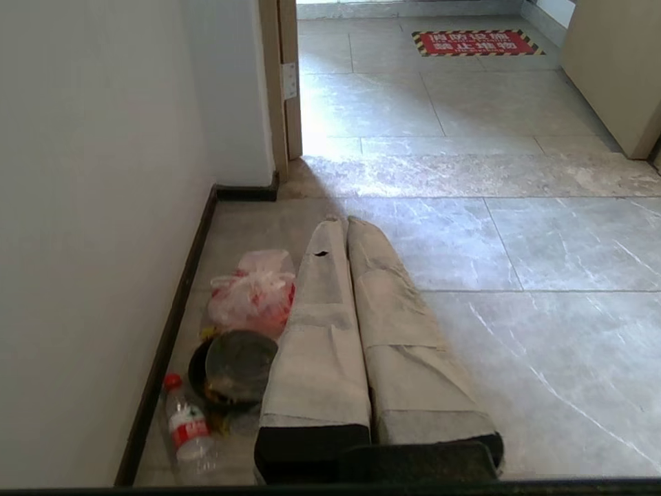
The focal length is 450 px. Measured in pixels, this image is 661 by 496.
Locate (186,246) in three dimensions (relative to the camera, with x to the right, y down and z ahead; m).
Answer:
(-0.336, -0.001, 1.029)

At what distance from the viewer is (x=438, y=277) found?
1069mm

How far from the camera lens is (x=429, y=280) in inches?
41.93

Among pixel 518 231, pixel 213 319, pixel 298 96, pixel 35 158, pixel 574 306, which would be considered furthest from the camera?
pixel 298 96

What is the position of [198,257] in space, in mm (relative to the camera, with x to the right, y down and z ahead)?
(-330, 24, 1105)

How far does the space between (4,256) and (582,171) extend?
1.50m

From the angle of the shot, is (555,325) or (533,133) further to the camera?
(533,133)

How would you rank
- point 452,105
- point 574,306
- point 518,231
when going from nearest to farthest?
point 574,306 < point 518,231 < point 452,105

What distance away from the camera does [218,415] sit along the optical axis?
2.574ft

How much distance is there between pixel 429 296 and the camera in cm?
102.4

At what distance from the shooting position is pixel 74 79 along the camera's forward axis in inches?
22.21

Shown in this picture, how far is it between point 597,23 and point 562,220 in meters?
0.99

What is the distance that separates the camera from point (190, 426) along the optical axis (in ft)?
2.37

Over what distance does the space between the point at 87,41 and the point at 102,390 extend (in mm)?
493

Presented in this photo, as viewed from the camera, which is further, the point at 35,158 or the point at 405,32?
the point at 405,32

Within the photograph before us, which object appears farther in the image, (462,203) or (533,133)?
(533,133)

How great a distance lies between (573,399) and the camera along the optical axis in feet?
2.74

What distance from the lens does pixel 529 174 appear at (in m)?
1.41

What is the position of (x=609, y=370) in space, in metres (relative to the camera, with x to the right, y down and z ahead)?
(0.532, 0.235, 0.880)

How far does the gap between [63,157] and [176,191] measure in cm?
42.0

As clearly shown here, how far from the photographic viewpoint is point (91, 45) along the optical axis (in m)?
0.61

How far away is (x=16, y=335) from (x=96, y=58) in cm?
39.7

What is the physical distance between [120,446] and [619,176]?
58.74 inches
